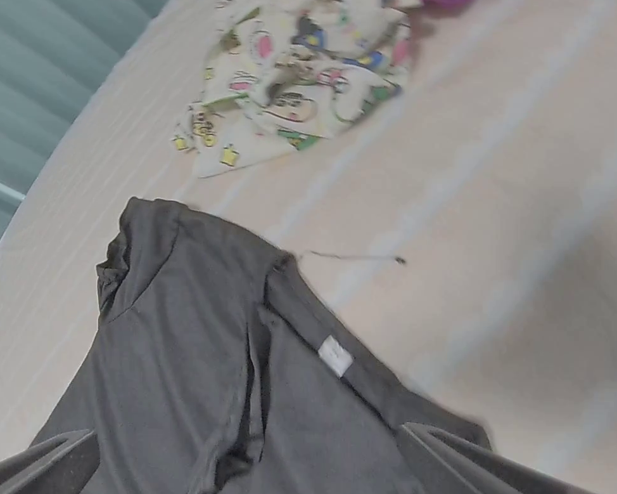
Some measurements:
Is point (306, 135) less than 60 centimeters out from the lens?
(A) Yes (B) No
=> (A)
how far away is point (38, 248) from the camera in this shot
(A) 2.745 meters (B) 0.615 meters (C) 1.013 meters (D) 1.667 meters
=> (B)
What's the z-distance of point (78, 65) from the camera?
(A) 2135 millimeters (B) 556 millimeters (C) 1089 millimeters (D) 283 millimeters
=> (C)
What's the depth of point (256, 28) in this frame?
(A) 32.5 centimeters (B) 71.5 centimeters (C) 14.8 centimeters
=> (A)
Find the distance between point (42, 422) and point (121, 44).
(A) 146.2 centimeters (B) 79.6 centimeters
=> (A)
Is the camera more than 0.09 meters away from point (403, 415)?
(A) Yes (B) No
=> (A)
